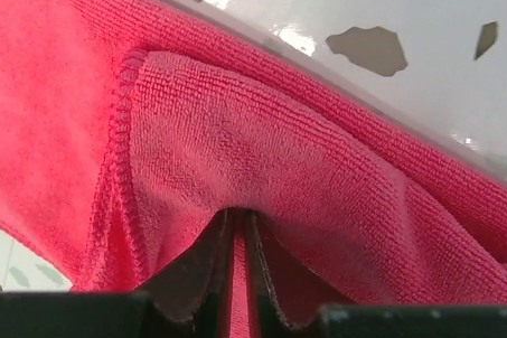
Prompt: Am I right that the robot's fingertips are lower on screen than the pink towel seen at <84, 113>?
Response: Yes.

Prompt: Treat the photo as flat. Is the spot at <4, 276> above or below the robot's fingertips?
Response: Below.

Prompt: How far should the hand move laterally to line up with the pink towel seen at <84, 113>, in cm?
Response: 5.4 cm left.

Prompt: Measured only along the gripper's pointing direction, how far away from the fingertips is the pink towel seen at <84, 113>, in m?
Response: 0.032 m.

